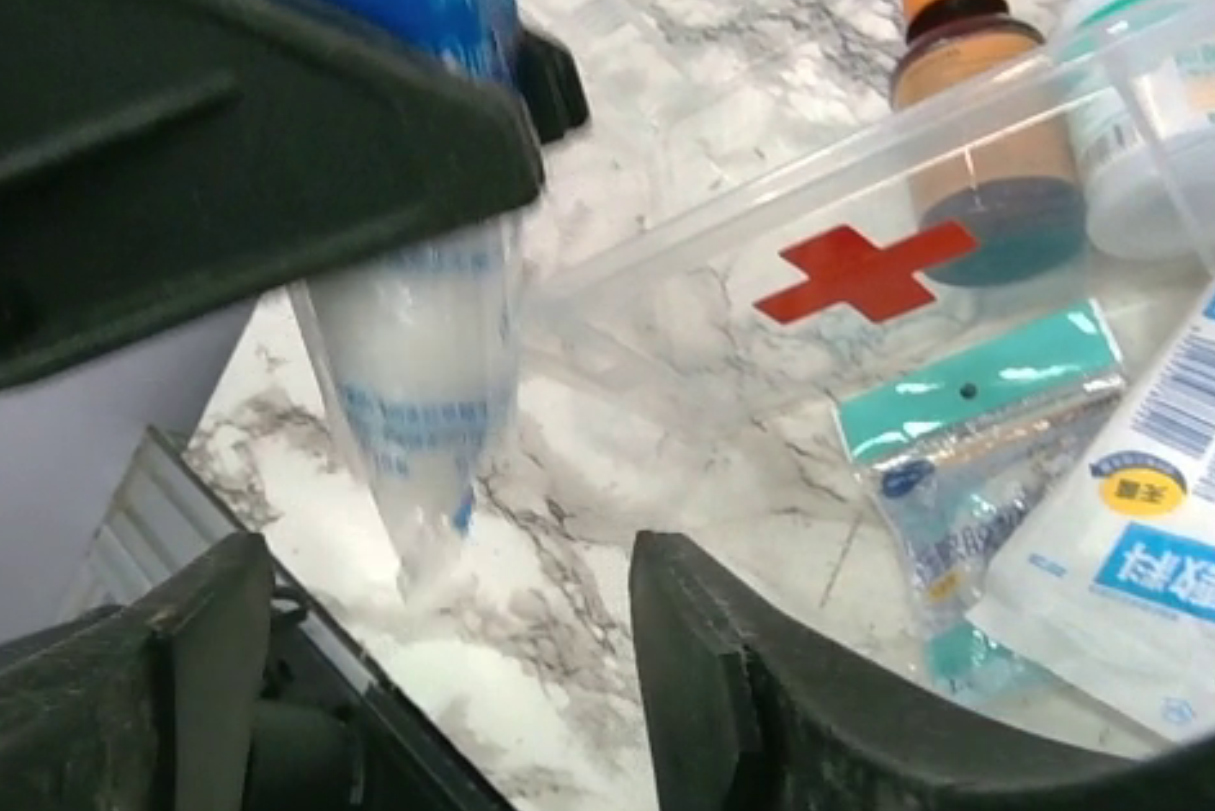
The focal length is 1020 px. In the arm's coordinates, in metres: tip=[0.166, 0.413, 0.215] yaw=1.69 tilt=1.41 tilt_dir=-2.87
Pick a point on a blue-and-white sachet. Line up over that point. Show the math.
Blue-and-white sachet: at (1187, 552)
Going straight down, the gripper lands at: (450, 551)
Offset right in the image: about 0.072 m
Offset up in the image: about 0.025 m
Image right, in the arm's axes = (cos(yaw), sin(yaw)) = (cos(1.69), sin(1.69)) = (-0.119, 0.993)
Image up, in the arm's axes = (-sin(yaw), cos(yaw)) = (-0.993, -0.119)
Move = offset right * image right + offset up * image up = 0.072 * (-0.119, 0.993) + 0.025 * (-0.993, -0.119) = (-0.033, 0.069) m
Goal = tip + move = (0.166, 0.413) + (-0.033, 0.069) = (0.133, 0.482) m
Length of the move = sqrt((-0.033)^2 + 0.069^2) = 0.076 m
Lined up before moving (within 0.02 m)? 0.076 >= 0.02, so no
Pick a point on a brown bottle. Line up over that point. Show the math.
Brown bottle: at (966, 140)
Going straight down, the gripper lands at: (450, 551)
Offset right in the image: about 0.066 m
Offset up in the image: about 0.092 m
Image right, in the arm's axes = (cos(yaw), sin(yaw)) = (cos(1.69), sin(1.69)) = (-0.119, 0.993)
Image up, in the arm's axes = (-sin(yaw), cos(yaw)) = (-0.993, -0.119)
Move = offset right * image right + offset up * image up = 0.066 * (-0.119, 0.993) + 0.092 * (-0.993, -0.119) = (-0.099, 0.055) m
Goal = tip + move = (0.166, 0.413) + (-0.099, 0.055) = (0.067, 0.468) m
Length of the move = sqrt((-0.099)^2 + 0.055^2) = 0.113 m
Lined up before moving (within 0.02 m)? 0.113 >= 0.02, so no
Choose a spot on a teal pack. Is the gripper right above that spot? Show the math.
Teal pack: at (966, 410)
Going straight down, the gripper lands at: (450, 551)
Offset right in the image: about 0.028 m
Offset up in the image: about 0.084 m
Image right, in the arm's axes = (cos(yaw), sin(yaw)) = (cos(1.69), sin(1.69)) = (-0.119, 0.993)
Image up, in the arm's axes = (-sin(yaw), cos(yaw)) = (-0.993, -0.119)
Move = offset right * image right + offset up * image up = 0.028 * (-0.119, 0.993) + 0.084 * (-0.993, -0.119) = (-0.087, 0.018) m
Goal = tip + move = (0.166, 0.413) + (-0.087, 0.018) = (0.079, 0.431) m
Length of the move = sqrt((-0.087)^2 + 0.018^2) = 0.089 m
Lined up (within 0.02 m)? 0.089 >= 0.02, so no
